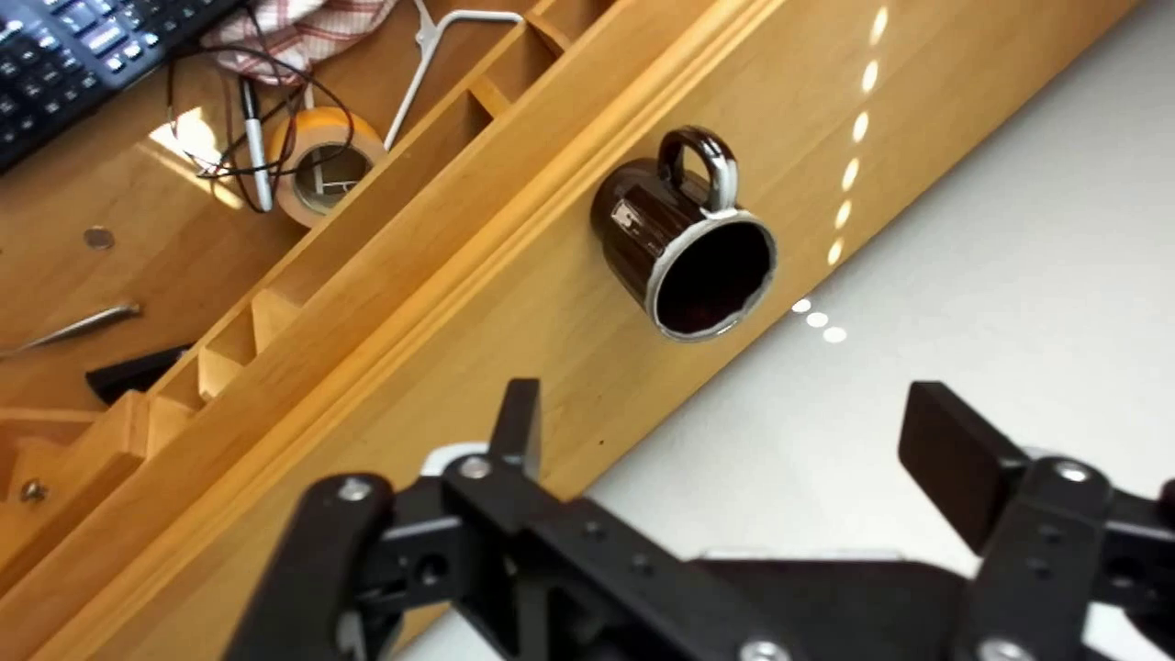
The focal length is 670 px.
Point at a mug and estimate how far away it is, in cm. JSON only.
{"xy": [663, 241], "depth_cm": 33.0}
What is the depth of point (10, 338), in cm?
68.9
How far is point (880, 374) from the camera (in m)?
0.52
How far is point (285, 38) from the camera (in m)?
0.61
